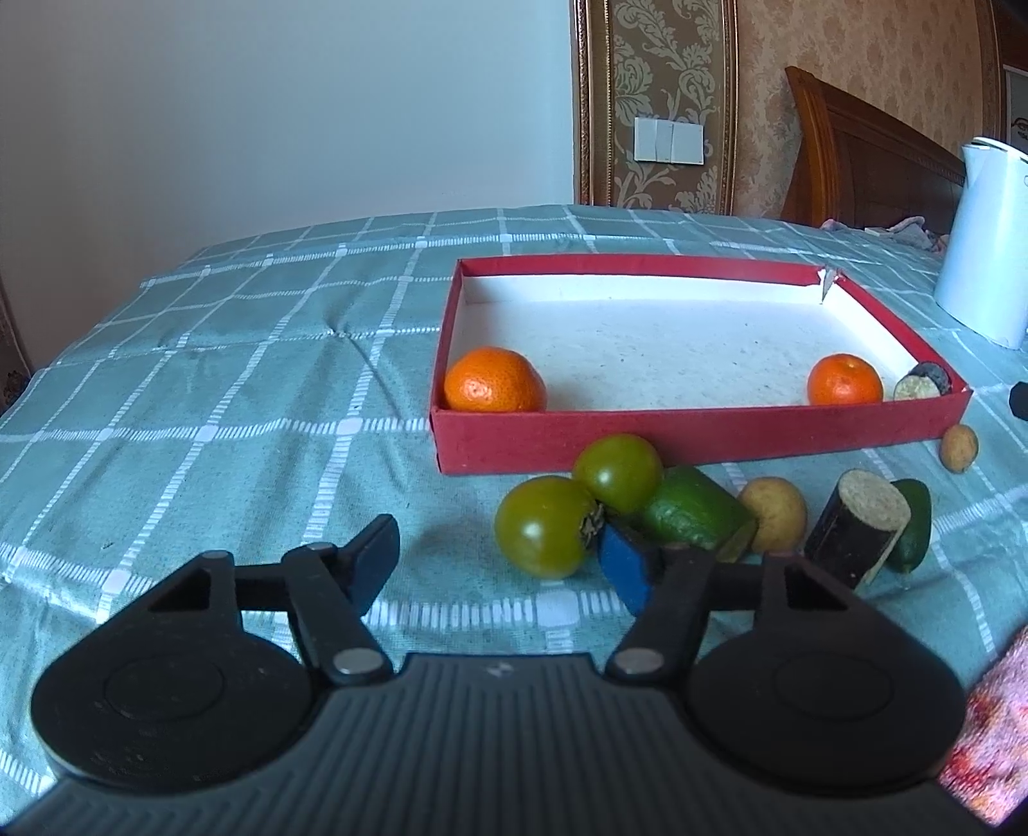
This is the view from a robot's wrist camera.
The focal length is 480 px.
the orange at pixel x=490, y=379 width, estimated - 0.039 m
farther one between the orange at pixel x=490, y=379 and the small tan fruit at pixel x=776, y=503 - the orange
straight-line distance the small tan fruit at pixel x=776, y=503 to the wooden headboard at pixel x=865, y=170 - 1.386 m
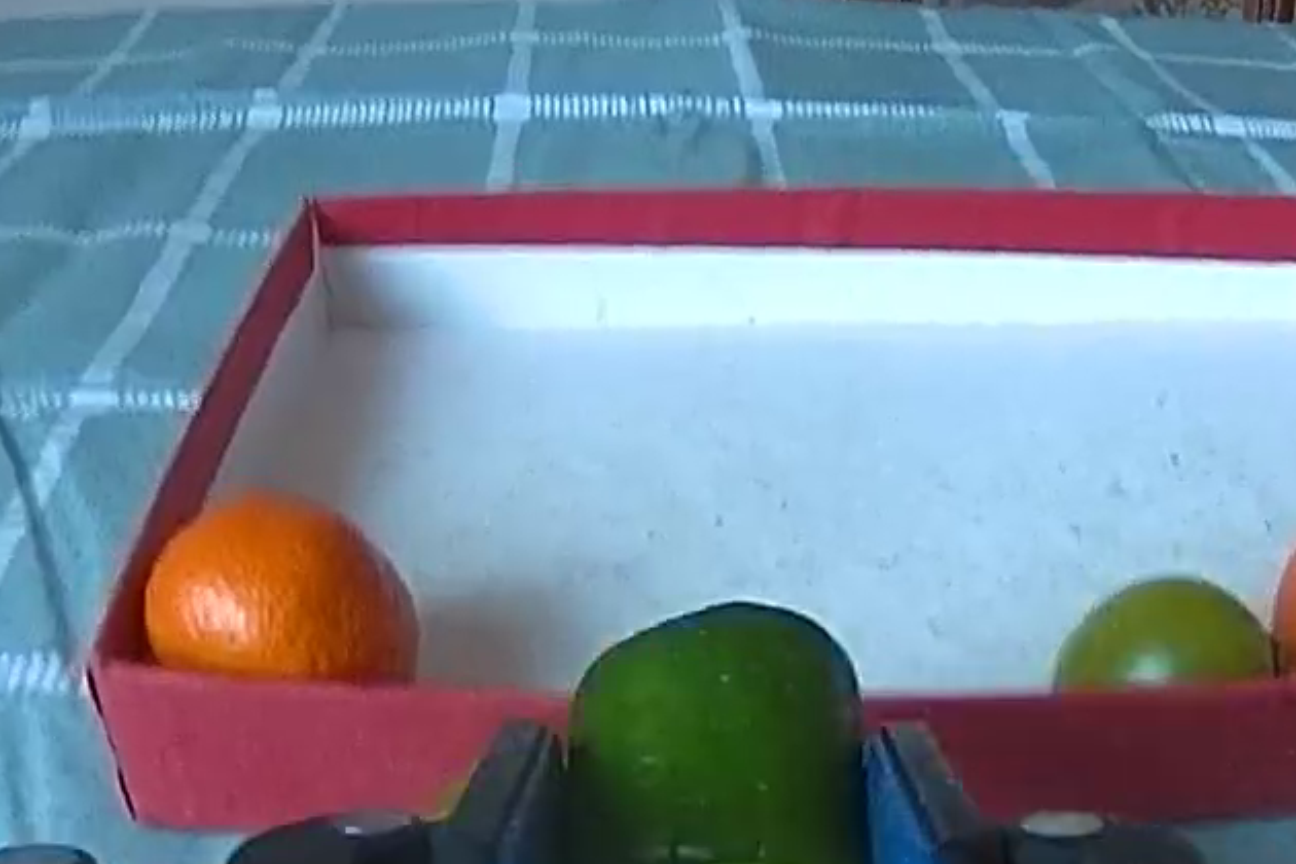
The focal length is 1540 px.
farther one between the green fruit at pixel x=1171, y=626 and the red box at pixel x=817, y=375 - the red box
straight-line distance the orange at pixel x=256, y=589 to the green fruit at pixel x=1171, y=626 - 0.138 m
